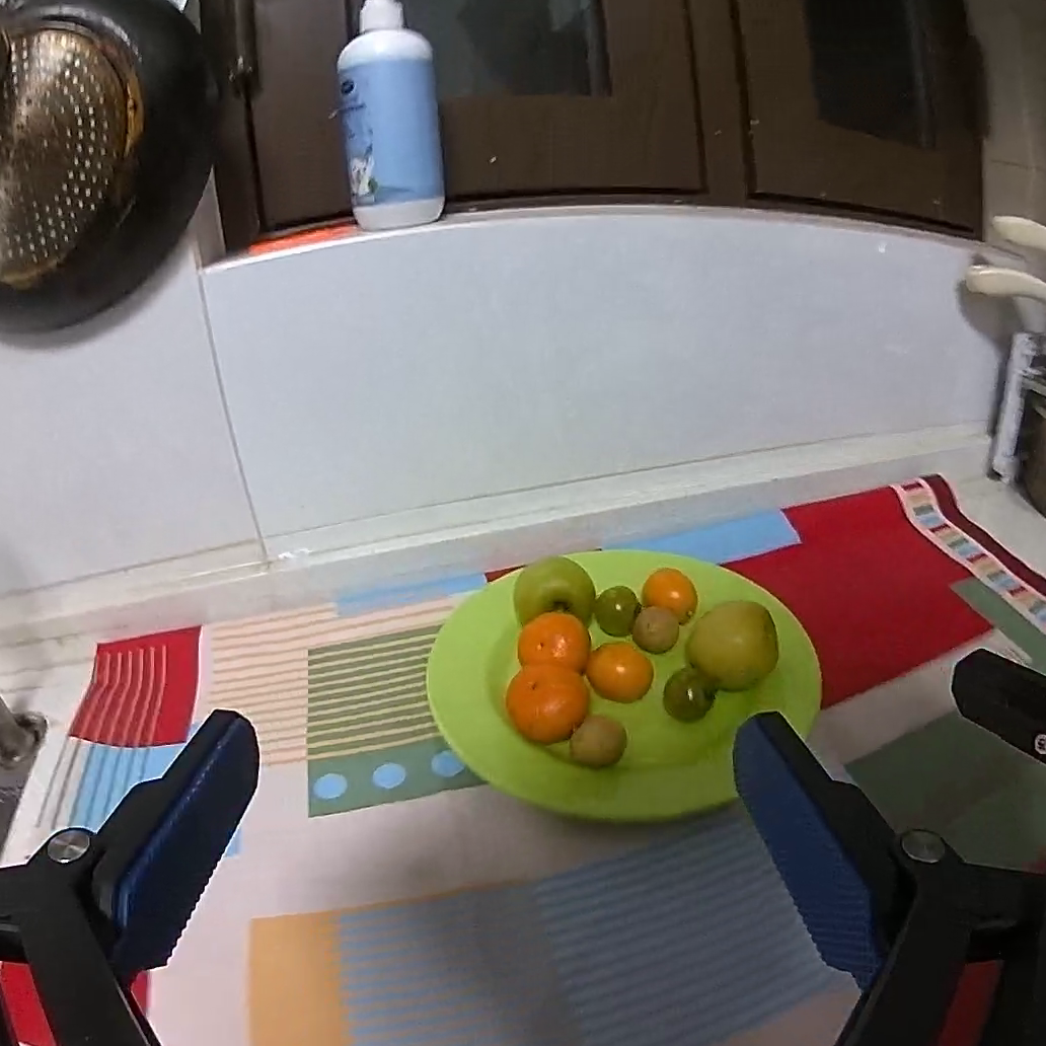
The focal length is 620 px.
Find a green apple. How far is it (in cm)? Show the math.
Position in the image: (552, 589)
Edge pixels: (513, 590), (595, 591)
Apparent size = √((595 − 513)² + (591 − 590)²) = 82 px
Real size ≈ 4.8 cm
Distance from the camera = focal length × real size ÷ apparent size = 620 × 4.8 ÷ 82 = 36.3 cm
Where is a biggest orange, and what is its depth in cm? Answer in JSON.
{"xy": [547, 700], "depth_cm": 29.2}
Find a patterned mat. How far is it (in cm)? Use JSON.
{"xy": [402, 952], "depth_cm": 21.3}
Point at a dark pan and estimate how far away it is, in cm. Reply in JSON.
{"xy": [48, 161], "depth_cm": 22.0}
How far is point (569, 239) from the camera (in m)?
0.356
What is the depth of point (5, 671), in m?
0.375
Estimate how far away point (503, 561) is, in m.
0.437
